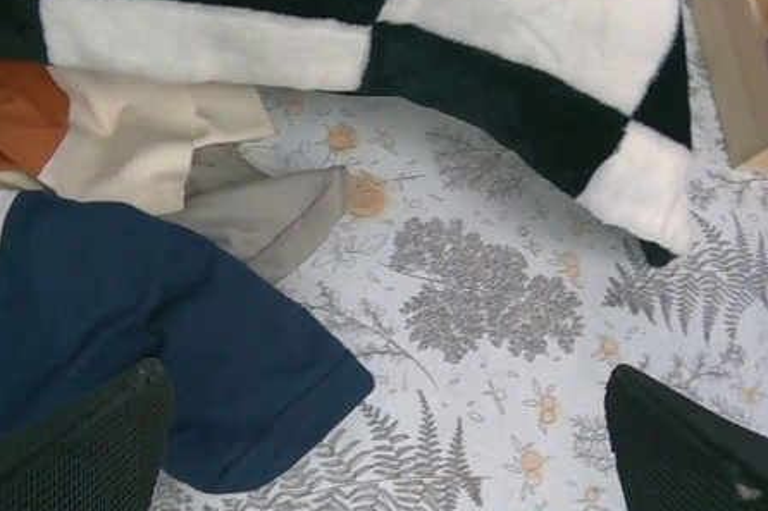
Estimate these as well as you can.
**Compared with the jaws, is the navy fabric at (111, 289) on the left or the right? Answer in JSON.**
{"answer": "left"}

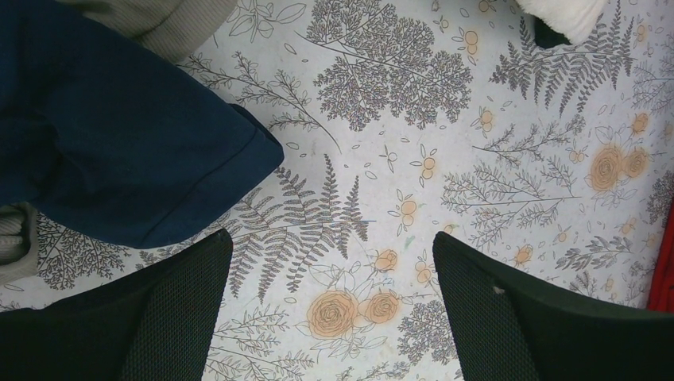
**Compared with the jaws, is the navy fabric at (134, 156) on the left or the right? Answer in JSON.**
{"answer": "left"}

